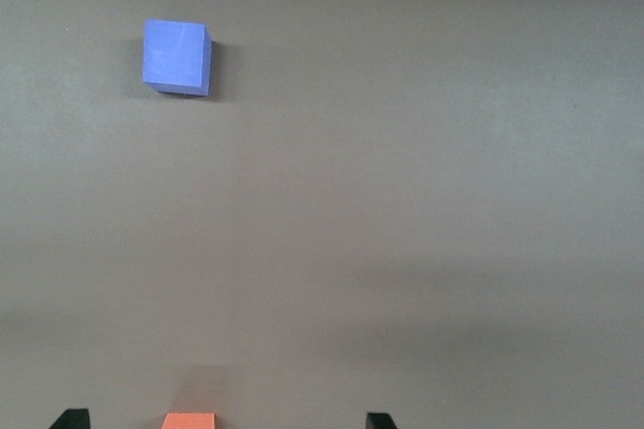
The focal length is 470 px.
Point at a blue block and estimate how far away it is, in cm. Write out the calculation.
Location: (178, 46)
Edges: (144, 55), (209, 59)
Span in the image = √((209 − 144)² + (59 − 55)²) = 65 px
Actual span ≈ 6.6 cm
Depth = focal length × actual span ÷ span in the image = 470 × 6.6 ÷ 65 = 47.7 cm
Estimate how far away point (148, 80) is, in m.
0.477
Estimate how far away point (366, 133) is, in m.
0.541
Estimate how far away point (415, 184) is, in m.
0.551
